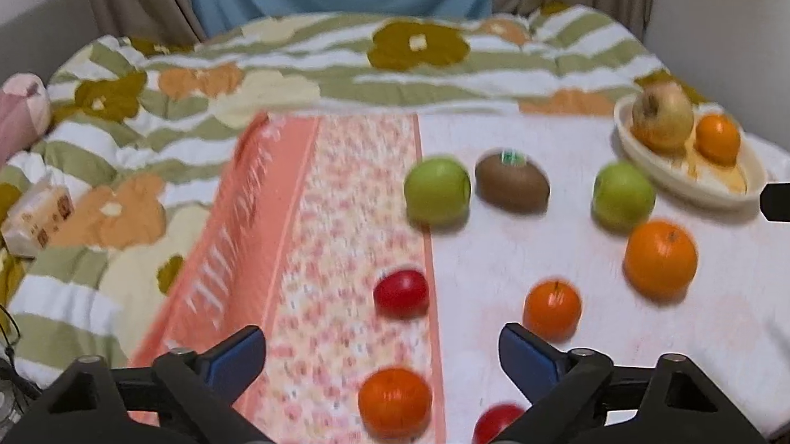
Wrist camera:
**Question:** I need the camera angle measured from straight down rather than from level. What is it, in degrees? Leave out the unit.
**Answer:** 47

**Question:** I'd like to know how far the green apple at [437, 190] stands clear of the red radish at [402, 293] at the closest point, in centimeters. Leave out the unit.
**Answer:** 5.5

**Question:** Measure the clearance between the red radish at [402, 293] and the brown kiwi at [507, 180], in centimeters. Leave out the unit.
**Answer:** 10.3

